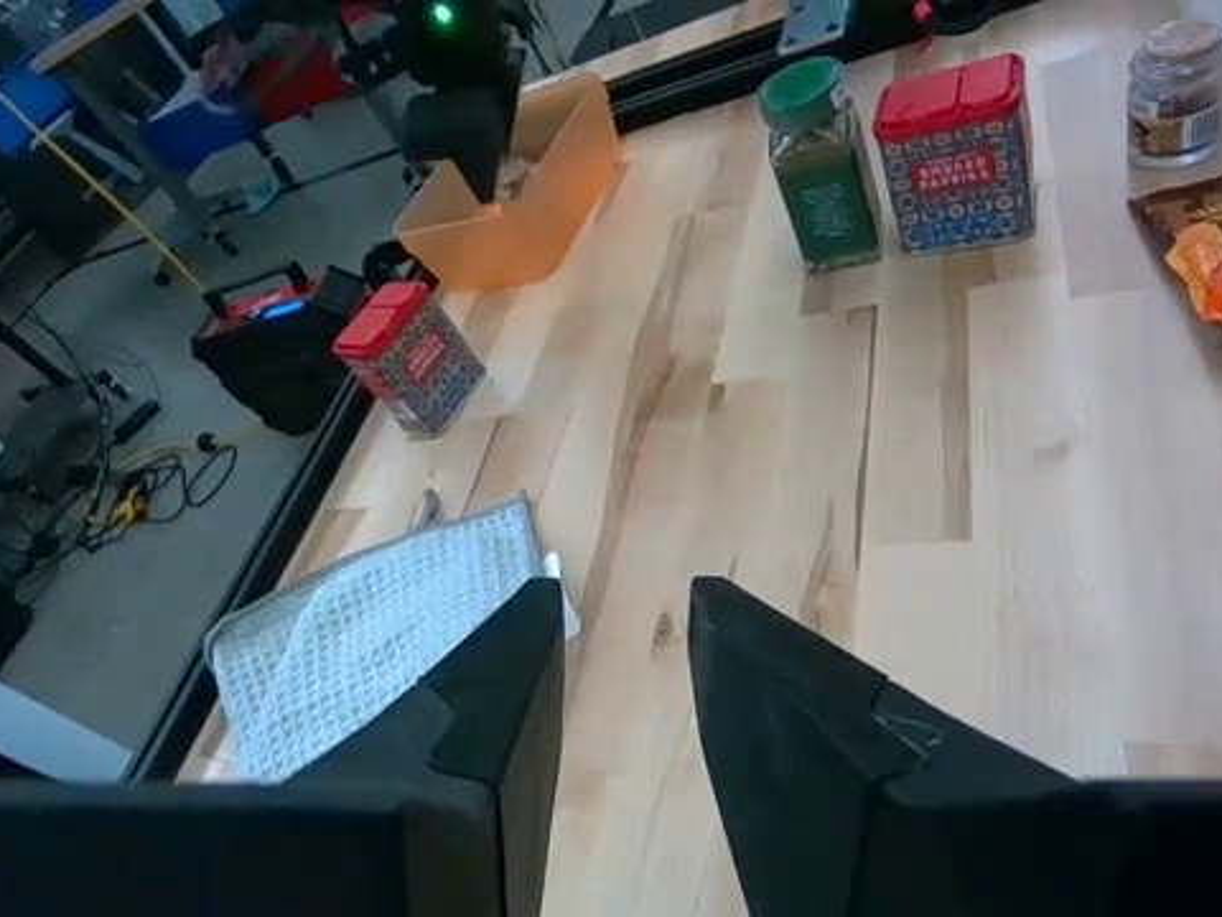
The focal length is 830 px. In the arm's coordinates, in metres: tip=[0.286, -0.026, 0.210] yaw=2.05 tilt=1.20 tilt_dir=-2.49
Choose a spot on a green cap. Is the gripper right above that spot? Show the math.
Green cap: pixel (803, 90)
Where the gripper would land: below the image
Gap right in the image ≈ 0.082 m
Gap up in the image ≈ 0.364 m
Image right, in the arm's axes = (cos(yaw), sin(yaw)) = (cos(2.05), sin(2.05)) = (-0.461, 0.887)
Image up, in the arm's axes = (-sin(yaw), cos(yaw)) = (-0.887, -0.461)
Move = gap right × image right + gap up × image up = 0.082 × (-0.461, 0.887) + 0.364 × (-0.887, -0.461) = (-0.361, -0.095) m
Target = tip + move = (0.286, -0.026) + (-0.361, -0.095) = (-0.075, -0.121) m
Length of the move = √((-0.361)² + (-0.095)²) = 0.373 m
Lined up (within 0.02 m)? 0.373 ≥ 0.02, so no
